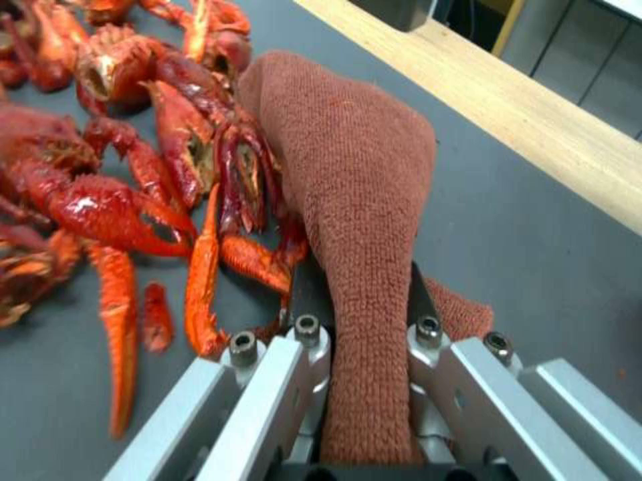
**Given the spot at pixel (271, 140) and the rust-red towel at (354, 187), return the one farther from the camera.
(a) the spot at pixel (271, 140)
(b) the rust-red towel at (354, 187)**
(a) the spot at pixel (271, 140)

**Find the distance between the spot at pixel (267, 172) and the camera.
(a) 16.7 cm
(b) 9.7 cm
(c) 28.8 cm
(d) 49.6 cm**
(a) 16.7 cm

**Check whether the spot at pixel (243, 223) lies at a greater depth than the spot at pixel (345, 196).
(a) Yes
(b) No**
(a) Yes

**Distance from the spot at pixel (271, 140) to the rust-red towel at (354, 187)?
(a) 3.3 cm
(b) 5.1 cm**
(b) 5.1 cm

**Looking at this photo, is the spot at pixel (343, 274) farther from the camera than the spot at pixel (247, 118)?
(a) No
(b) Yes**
(a) No

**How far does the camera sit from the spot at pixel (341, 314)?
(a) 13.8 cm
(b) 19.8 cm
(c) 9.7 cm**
(c) 9.7 cm

